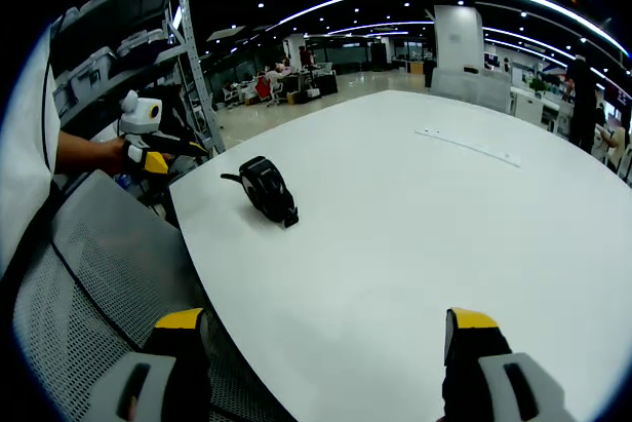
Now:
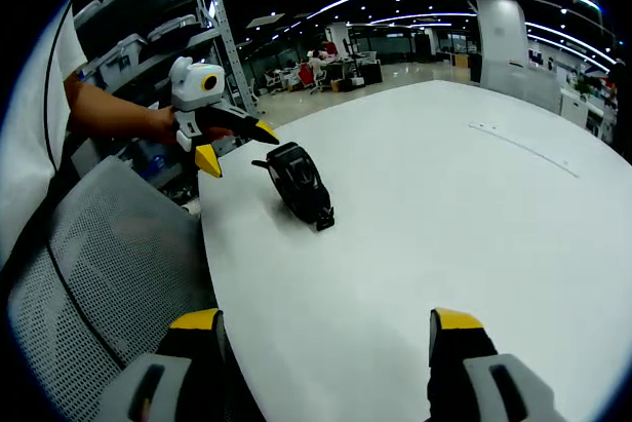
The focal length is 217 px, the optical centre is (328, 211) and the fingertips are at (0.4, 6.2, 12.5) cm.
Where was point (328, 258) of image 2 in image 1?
[298, 255]
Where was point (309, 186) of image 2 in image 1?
[276, 191]
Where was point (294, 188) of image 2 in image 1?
[265, 194]
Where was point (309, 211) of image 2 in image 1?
[278, 212]
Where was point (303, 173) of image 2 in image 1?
[271, 180]
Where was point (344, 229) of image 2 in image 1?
[310, 229]
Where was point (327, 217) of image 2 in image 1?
[293, 216]
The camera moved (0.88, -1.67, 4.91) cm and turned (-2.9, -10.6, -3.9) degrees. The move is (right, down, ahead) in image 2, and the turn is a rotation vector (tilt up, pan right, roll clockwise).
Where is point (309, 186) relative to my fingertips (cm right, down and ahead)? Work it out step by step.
In image 1: (276, 191)
Lens distortion: too large to triangulate
Estimated depth ≈ 23.6 cm
Right of the camera = (x - centre x) × depth / focal length = (309 - 328) × 23.6 / 217 = -2.1 cm
Down from the camera = (y - centre y) × depth / focal length = (186 - 211) × 23.6 / 217 = -2.7 cm
Offset = (right, down, depth) - fingertips = (-2.1, -2.7, 23.6) - (0.4, 6.2, 12.5) = (-2.5, -8.9, 11.1) cm
Between the fingers? no
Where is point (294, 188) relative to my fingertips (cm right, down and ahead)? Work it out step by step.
In image 1: (265, 194)
Lens distortion: too large to triangulate
Estimated depth ≈ 23.6 cm
Right of the camera = (x - centre x) × depth / focal length = (294 - 328) × 23.6 / 217 = -3.7 cm
Down from the camera = (y - centre y) × depth / focal length = (188 - 211) × 23.6 / 217 = -2.5 cm
Offset = (right, down, depth) - fingertips = (-3.7, -2.5, 23.6) - (0.4, 6.2, 12.5) = (-4.1, -8.7, 11.1) cm
Between the fingers? no
